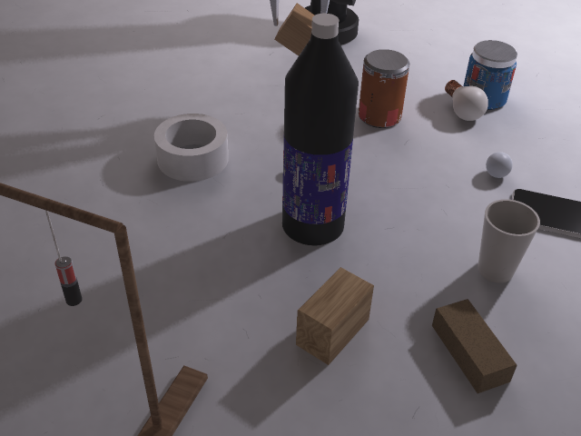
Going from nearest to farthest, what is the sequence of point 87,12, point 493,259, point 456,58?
point 493,259, point 456,58, point 87,12

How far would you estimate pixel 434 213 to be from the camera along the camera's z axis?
1014mm

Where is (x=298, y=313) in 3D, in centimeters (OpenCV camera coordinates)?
(0.9, 10.8, 79.5)

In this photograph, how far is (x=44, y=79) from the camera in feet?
4.12

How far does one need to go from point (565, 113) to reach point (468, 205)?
1.087ft

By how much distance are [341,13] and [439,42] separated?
20.8cm

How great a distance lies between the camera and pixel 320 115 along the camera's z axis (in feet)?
2.68

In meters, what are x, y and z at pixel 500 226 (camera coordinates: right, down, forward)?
(0.277, 0.011, 0.917)

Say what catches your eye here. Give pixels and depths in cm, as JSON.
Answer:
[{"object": "cup", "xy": [502, 244], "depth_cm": 86.2}, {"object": "bottle", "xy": [318, 136], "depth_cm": 83.8}, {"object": "phone", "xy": [575, 217], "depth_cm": 100.3}, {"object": "box", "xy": [473, 346], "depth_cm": 79.6}]

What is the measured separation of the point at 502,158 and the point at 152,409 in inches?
25.18

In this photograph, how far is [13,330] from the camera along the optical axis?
2.768 feet

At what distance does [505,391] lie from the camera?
0.79 metres

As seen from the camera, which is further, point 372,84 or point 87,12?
point 87,12

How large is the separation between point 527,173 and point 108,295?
65.6 centimetres

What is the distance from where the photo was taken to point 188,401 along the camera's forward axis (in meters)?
0.76

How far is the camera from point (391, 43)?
4.556 ft

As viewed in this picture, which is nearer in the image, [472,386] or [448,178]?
[472,386]

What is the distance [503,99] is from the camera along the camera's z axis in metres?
1.21
